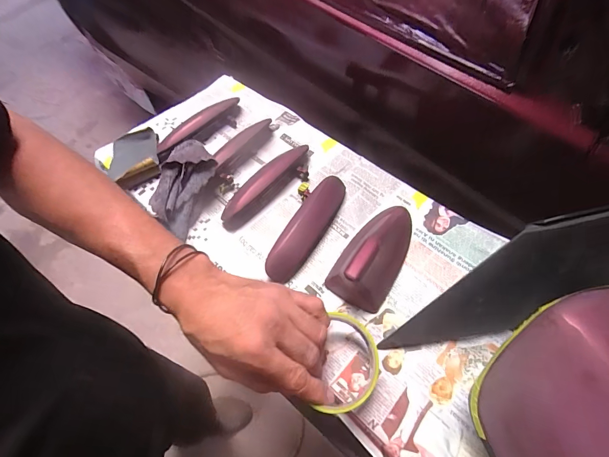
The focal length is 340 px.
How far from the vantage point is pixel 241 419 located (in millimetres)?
1102

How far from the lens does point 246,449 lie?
106.4 cm

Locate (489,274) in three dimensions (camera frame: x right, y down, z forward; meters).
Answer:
(0.165, 0.041, 0.299)

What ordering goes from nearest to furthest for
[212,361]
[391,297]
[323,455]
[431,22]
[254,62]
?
1. [212,361]
2. [391,297]
3. [431,22]
4. [254,62]
5. [323,455]

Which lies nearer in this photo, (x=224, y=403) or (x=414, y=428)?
(x=414, y=428)

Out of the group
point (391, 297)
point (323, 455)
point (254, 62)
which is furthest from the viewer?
point (323, 455)

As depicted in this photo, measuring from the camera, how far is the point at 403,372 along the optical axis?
1.100ft

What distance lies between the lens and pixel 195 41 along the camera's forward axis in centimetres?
121.5

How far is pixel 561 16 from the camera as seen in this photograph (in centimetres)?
42.0

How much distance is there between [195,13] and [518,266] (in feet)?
2.919

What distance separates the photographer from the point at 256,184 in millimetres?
452

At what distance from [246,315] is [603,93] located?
0.544 meters

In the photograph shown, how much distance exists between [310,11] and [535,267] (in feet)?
2.183

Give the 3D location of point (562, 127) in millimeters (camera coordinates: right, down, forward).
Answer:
(381, -149, 497)

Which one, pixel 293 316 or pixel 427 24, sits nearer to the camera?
pixel 293 316

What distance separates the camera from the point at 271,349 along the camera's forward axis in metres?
0.271

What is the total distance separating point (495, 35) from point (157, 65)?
120.9 cm

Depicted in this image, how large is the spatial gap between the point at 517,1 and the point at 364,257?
39.1 centimetres

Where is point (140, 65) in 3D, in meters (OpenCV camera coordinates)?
(-0.609, -0.605, 1.246)

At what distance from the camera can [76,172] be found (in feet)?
1.020

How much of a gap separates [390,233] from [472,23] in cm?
35.8

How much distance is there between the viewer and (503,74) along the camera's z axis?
1.636 feet

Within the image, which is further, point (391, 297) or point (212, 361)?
point (391, 297)
